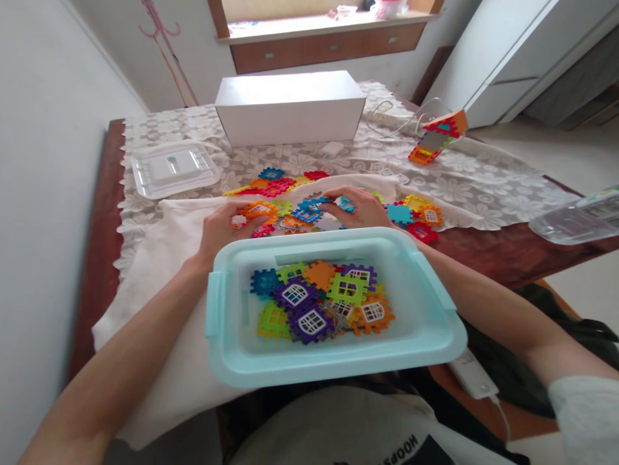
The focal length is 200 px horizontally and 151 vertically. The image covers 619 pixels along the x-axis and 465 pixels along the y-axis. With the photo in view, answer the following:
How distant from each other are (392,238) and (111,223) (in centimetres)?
53.8

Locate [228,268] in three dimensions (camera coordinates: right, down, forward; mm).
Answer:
(-96, 58, 237)

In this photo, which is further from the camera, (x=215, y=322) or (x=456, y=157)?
(x=456, y=157)

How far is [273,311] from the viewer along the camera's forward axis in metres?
0.306

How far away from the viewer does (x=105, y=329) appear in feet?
0.911

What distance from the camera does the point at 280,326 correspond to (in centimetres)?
29.0

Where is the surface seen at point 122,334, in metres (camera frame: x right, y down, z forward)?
(-0.224, 0.161, 0.229)

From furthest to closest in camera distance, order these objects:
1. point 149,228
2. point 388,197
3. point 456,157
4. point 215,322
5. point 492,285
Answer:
point 456,157
point 388,197
point 149,228
point 492,285
point 215,322

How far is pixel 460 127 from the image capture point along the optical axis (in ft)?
1.421

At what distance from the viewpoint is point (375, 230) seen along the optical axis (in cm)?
26.1

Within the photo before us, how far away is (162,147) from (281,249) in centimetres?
56.2

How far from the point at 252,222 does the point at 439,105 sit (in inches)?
96.18

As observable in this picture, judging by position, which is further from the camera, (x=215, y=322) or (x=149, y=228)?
(x=149, y=228)

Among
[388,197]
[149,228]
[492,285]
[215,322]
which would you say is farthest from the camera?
[388,197]

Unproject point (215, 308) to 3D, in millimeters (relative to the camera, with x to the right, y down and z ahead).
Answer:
(-93, 99, 196)

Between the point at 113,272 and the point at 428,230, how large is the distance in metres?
0.593

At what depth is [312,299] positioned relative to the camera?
0.983 ft

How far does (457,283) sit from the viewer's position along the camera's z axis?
30.9 centimetres

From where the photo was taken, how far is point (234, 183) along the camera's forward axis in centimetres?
46.5

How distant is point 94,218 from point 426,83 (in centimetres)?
296.8

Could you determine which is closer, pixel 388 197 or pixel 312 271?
pixel 312 271

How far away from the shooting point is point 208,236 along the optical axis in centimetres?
29.5

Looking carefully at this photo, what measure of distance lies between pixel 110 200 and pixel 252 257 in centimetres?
42.2
